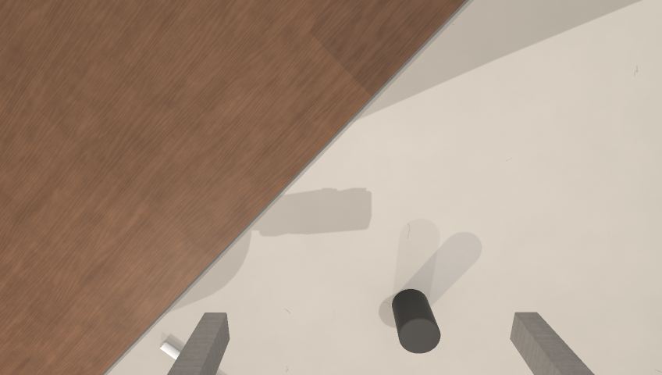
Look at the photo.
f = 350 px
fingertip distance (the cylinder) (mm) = 137
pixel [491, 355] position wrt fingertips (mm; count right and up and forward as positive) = 112, -137, 132
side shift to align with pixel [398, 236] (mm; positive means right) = 35
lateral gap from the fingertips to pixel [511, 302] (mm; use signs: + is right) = 121
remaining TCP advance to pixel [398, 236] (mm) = 140
